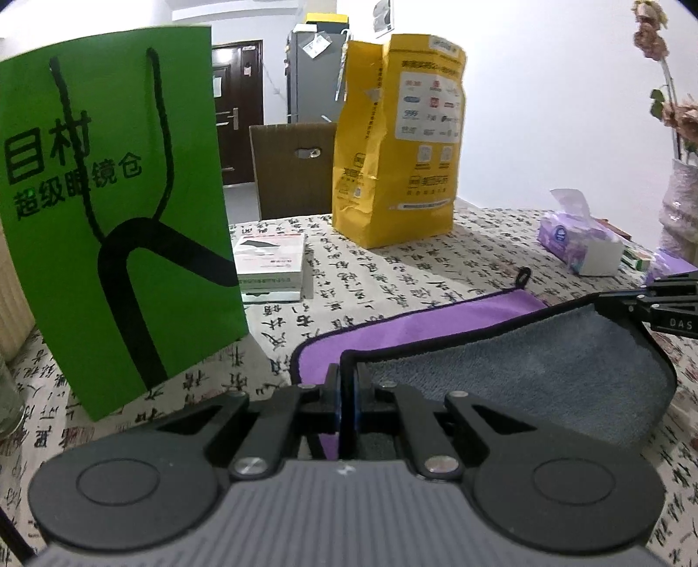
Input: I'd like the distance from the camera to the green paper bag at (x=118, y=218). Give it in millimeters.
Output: 171 millimeters
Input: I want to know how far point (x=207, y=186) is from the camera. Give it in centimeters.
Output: 21.7 centimeters
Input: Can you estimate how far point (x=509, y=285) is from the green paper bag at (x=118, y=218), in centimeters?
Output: 41.6 centimeters
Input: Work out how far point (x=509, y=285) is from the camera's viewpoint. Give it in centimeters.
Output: 38.0 centimeters
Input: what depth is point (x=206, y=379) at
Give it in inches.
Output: 9.5 inches
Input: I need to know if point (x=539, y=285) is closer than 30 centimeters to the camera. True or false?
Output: False
